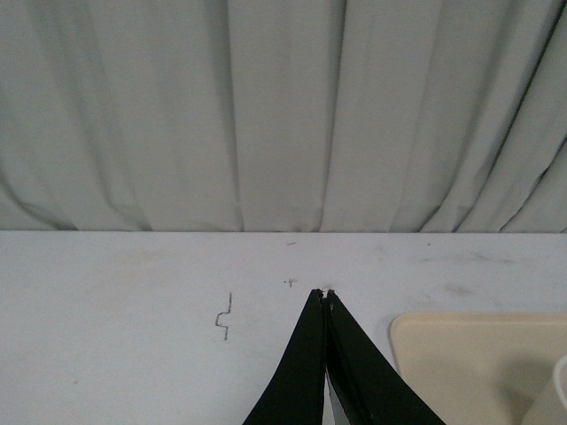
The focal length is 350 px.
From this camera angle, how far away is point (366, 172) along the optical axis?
1.522ft

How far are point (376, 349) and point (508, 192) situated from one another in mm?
513

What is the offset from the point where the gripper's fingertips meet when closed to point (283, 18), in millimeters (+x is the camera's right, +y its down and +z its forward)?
(-8, -219, 246)

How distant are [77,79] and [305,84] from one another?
0.837 ft

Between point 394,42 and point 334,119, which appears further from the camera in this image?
point 334,119

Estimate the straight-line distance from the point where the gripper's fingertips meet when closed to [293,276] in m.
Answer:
0.38

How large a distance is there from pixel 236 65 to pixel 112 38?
12.8cm

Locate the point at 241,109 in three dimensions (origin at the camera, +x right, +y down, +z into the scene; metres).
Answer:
(-0.048, -0.124, 0.404)

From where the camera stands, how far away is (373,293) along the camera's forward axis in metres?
0.45

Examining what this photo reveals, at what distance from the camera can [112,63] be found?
1.224 ft

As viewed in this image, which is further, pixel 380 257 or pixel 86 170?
pixel 380 257

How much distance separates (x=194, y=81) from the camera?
1.277ft

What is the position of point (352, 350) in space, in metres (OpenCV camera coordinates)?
(0.014, 0.028, 0.074)

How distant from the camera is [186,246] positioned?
527 mm

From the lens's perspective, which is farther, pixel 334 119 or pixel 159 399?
pixel 334 119

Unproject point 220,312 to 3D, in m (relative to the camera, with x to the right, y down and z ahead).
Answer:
(-0.075, 0.113, 0.423)

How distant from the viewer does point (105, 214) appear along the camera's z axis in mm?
522

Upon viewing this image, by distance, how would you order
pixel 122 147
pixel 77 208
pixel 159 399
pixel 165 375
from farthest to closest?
pixel 77 208
pixel 122 147
pixel 165 375
pixel 159 399

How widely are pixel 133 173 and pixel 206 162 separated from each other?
0.329 feet

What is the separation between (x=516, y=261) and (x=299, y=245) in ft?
1.03

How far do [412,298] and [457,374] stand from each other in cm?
10.6

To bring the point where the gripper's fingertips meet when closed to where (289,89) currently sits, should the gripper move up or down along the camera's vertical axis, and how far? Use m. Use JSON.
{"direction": "up", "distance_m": 0.163}

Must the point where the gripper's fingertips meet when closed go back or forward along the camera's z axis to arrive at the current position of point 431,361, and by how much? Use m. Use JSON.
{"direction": "forward", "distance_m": 0.264}

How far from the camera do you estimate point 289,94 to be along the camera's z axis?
15.56 inches

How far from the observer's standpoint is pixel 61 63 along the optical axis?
0.38 metres

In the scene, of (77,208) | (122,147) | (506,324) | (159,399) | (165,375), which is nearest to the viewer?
(159,399)

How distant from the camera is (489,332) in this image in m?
0.40
